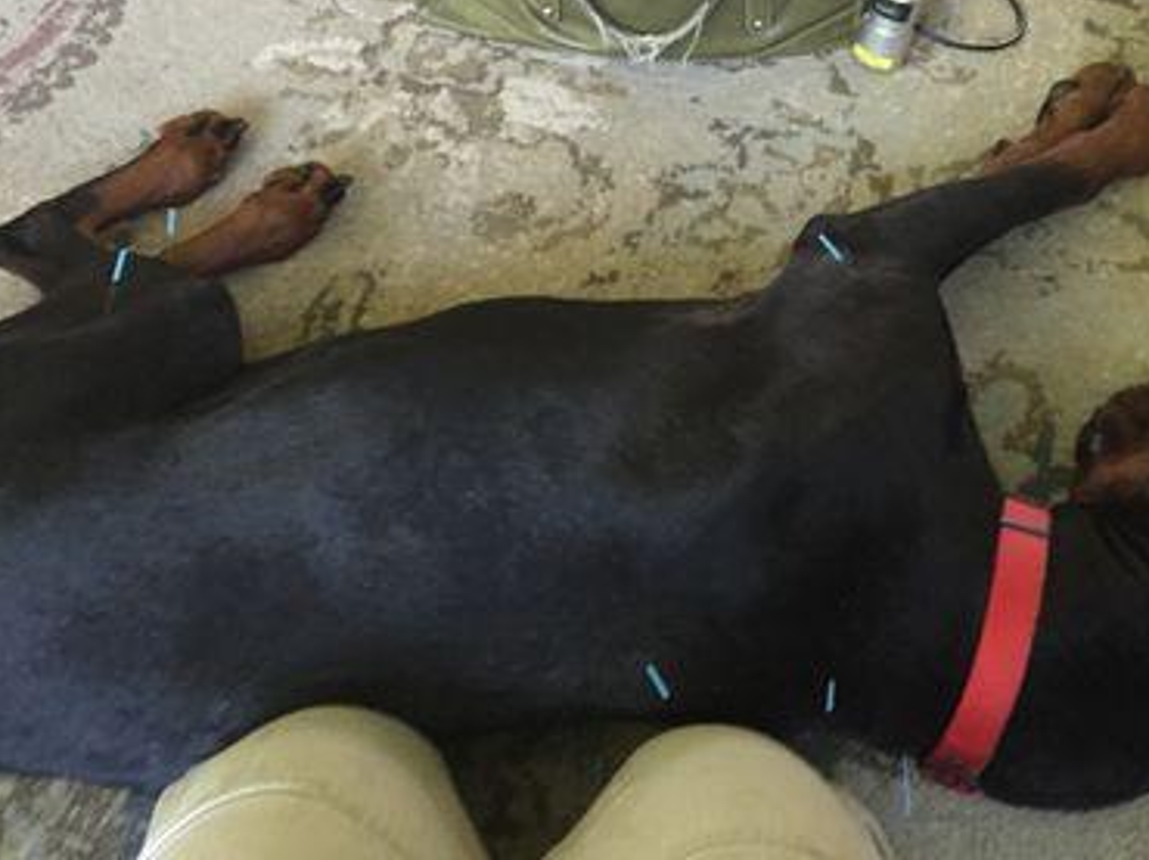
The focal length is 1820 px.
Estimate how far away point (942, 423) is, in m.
1.120
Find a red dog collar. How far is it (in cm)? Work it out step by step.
Pixel: (998, 647)
Edge pixels: (961, 790), (1038, 507)
Span in pixels = sqrt((1038 - 961)**2 + (790 - 507)**2) = 293 px
True span ~ 17.0 cm
Depth = focal length * true span / span in pixels = 1820 * 17.0 / 293 = 105.6 cm
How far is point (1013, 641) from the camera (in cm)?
104.9
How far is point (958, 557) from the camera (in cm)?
108.2
